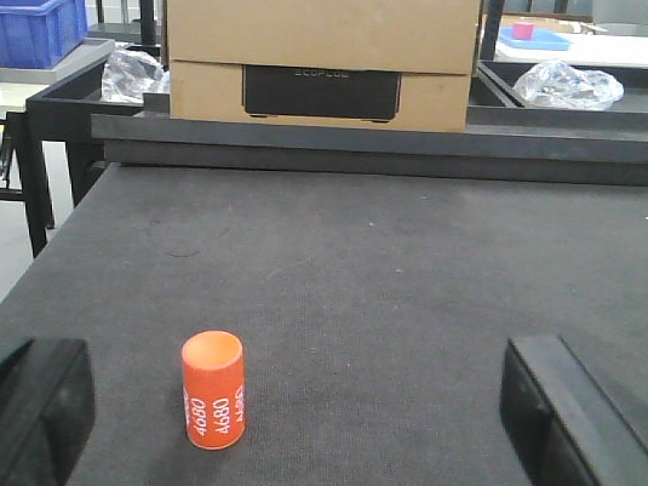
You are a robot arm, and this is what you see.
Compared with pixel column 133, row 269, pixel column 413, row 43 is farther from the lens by 8 in.
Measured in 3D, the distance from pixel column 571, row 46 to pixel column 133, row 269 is 83 in.
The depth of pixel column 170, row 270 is 27 in.
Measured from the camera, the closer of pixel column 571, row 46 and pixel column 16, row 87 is pixel column 16, row 87.
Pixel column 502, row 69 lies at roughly 74 in from the camera.
